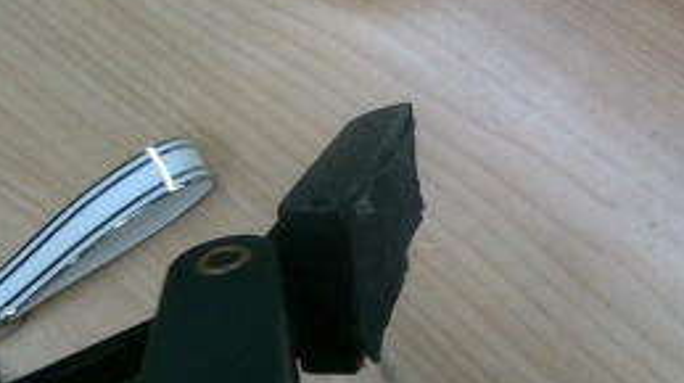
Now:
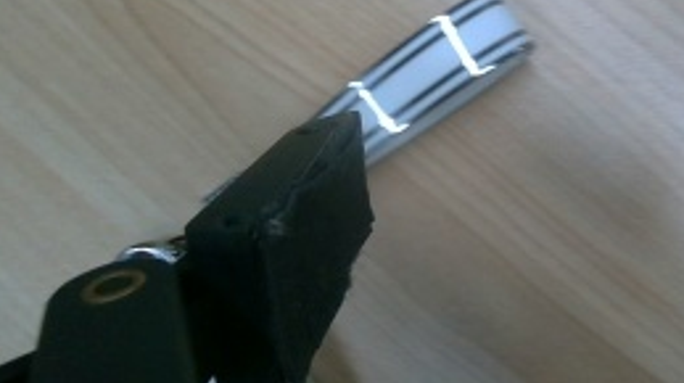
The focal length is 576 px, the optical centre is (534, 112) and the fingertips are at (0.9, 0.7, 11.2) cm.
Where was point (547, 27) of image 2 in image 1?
[238, 161]
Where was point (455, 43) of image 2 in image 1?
[159, 165]
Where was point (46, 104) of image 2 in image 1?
out of view
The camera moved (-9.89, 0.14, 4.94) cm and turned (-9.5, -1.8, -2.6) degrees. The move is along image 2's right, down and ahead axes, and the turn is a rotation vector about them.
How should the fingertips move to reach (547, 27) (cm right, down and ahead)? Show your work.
In image 1: (238, 161)
Lens distortion: small
Without the rotation = (238, 161) rotated by (9.5, 1.8, 2.6) degrees = (260, 52)
Disparity in x = 260 - 547 = -287 px
Pixels from centre = 260 - 534 = -274 px
Depth = (focal length × move right - pixels from centre × move ahead) / disparity = (576 × (-9.89) - (-274) × 4.94) / (-287) = (-5696.64 - (-1353.56)) / (-287) = -4343.08 / (-287) = 15.1 cm
Right of the camera = (x - centre x) × depth / focal length = (547 - 534) × 15.1 / 576 = 0.3 cm
Down from the camera = (y - centre y) × depth / focal length = (27 - 112) × 15.1 / 576 = -2.2 cm
Offset = (right, down, depth) - fingertips = (0.3, -2.2, 15.1) - (0.9, 0.7, 11.2) = (-0.6, -2.9, 3.9) cm
Between the fingers? no
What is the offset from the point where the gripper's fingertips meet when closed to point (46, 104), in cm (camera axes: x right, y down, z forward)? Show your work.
In image 1: out of view, so can't triangulate
Depth ≈ 14.8 cm
Right of the camera ≈ -12.7 cm
Down from the camera ≈ -0.2 cm
Offset = (right, down, depth) - fingertips = (-12.7, -0.2, 14.8) - (0.9, 0.7, 11.2) = (-13.6, -0.9, 3.6) cm
Between the fingers? no
